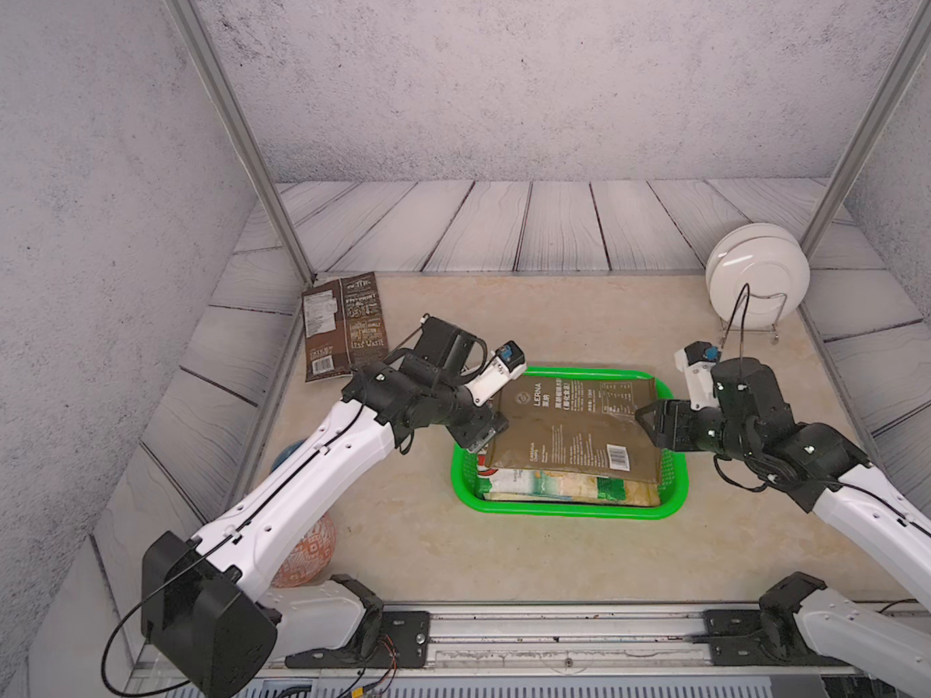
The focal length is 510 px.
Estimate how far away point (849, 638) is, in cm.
56.9
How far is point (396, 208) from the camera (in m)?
1.128
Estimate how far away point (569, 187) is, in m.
1.084
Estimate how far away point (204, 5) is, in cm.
82.3
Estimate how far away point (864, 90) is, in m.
0.935
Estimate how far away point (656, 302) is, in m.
1.185
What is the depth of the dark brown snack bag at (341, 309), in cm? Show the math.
Endpoints: (303, 316), (379, 302)
Physical span ≈ 16.8 cm
Span in pixels = sqrt((379 - 303)^2 + (316 - 302)^2) = 77 px
Distance from the camera = focal length * physical span / span in pixels = 510 * 16.8 / 77 = 111.3 cm
